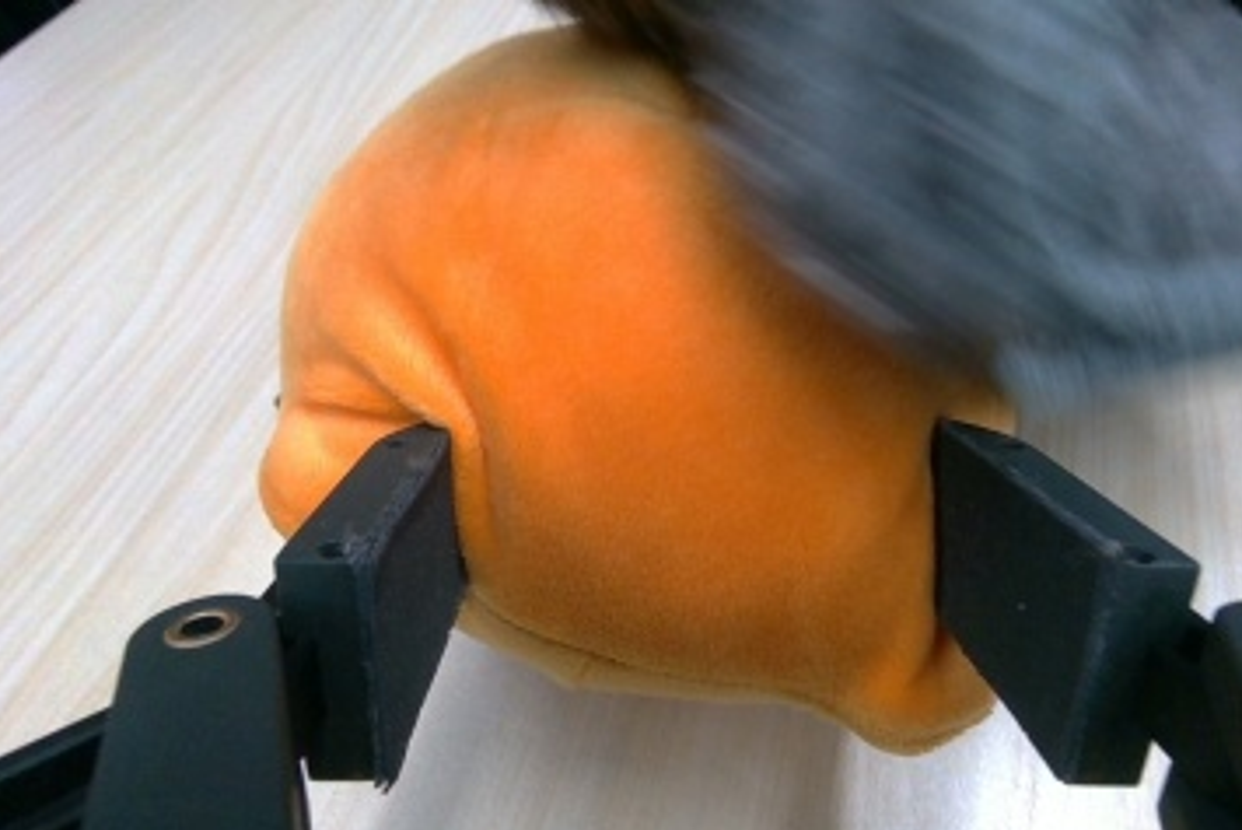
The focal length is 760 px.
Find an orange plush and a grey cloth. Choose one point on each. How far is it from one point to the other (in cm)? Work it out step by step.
Orange plush: pixel (540, 302), depth ≈ 8.7 cm
Grey cloth: pixel (1054, 176), depth ≈ 8.5 cm
Offset across the image ≈ 6.0 cm
Depth offset = 8.7 - 8.5 = 0.2 cm
Total distance = √(offset across the image² + depth offset²) = √(6.0² + 0.2²) = 6.0 cm
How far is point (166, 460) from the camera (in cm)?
22.9
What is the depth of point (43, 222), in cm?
32.2
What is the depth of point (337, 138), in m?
0.32
